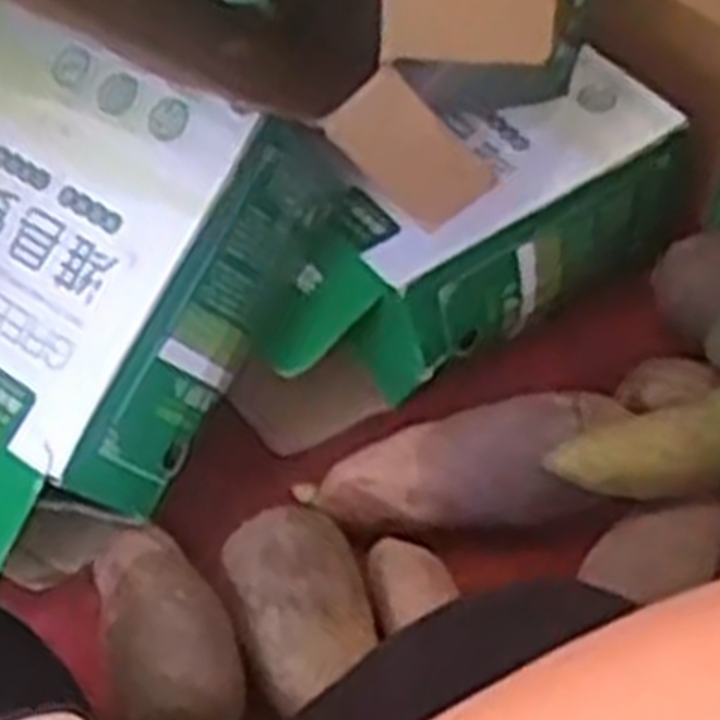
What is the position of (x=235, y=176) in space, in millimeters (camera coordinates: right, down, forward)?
(-75, -110, 858)

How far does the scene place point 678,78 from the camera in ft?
3.61

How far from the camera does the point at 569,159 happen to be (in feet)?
3.35

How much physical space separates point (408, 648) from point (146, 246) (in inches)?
18.54

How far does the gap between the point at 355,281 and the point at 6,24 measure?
29.0 cm

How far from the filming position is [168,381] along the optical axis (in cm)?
87.9

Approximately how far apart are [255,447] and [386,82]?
306 mm

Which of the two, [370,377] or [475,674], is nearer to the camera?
[475,674]

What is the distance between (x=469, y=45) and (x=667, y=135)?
0.786 feet

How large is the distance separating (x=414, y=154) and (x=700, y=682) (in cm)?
56.6

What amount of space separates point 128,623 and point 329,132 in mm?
306

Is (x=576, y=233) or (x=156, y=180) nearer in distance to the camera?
(x=156, y=180)

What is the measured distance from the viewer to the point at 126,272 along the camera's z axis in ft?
2.82

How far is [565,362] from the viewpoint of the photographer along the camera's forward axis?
104.5 cm

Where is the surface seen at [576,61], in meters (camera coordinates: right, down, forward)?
(0.157, -0.217, 1.065)

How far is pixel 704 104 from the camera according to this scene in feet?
3.60

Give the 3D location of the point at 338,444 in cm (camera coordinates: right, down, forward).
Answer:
(-1.5, 5.9, 100.3)

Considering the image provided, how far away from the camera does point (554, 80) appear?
3.381ft

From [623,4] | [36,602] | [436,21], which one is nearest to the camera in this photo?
[436,21]

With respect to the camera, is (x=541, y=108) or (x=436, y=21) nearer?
(x=436, y=21)

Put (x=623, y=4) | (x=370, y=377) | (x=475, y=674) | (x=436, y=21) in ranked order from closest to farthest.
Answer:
(x=475, y=674), (x=436, y=21), (x=370, y=377), (x=623, y=4)

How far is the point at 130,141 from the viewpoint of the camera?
0.88 meters

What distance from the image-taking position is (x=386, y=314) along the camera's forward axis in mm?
949
